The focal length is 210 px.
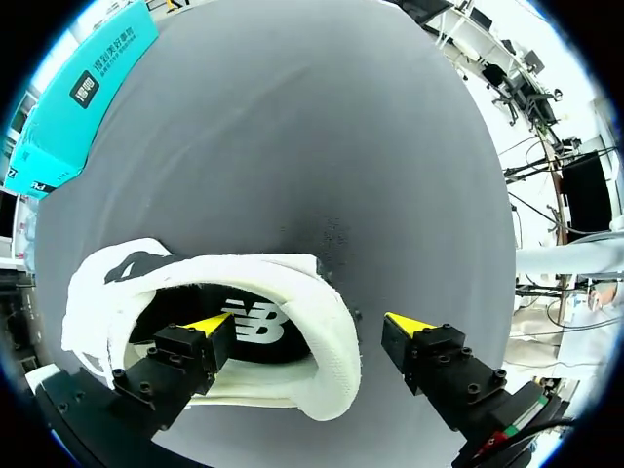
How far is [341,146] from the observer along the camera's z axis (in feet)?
0.613

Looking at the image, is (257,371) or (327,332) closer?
(327,332)

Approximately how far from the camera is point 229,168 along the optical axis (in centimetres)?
17.4

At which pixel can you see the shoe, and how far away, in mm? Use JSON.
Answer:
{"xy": [327, 341], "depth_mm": 69}

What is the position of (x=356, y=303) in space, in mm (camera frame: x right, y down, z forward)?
(40, 57, 173)

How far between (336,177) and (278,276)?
0.122m

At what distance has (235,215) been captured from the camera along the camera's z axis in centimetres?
17.0

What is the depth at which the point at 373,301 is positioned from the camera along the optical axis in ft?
0.574

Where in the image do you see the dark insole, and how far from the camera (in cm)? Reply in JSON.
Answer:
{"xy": [255, 325], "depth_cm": 12.5}

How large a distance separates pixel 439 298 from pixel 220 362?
207 mm

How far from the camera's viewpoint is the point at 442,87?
22.2 centimetres

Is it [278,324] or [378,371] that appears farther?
[378,371]

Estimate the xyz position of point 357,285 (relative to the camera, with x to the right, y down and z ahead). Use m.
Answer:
(0.041, 0.040, 0.175)

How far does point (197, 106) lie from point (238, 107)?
0.055 metres

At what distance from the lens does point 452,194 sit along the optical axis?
7.74 inches

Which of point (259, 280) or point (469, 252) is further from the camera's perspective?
point (469, 252)

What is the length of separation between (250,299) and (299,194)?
9.8 centimetres

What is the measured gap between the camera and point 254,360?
0.393ft

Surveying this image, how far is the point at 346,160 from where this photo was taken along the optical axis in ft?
0.609
